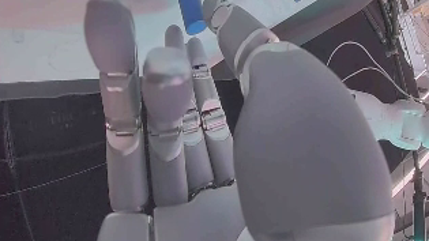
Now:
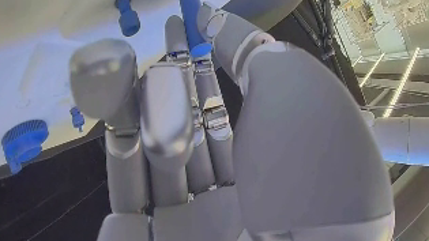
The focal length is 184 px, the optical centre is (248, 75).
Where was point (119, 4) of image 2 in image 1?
out of view
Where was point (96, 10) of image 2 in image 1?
out of view
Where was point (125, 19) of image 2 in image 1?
out of view
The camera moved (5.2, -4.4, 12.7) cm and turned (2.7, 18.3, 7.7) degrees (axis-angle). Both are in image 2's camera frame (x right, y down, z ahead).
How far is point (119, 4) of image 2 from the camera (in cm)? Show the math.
Same point in image 1: out of view, so can't triangulate
Depth ~ 9.8 cm
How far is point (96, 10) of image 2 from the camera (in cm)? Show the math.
Same point in image 1: out of view, so can't triangulate
Depth ~ 9.1 cm
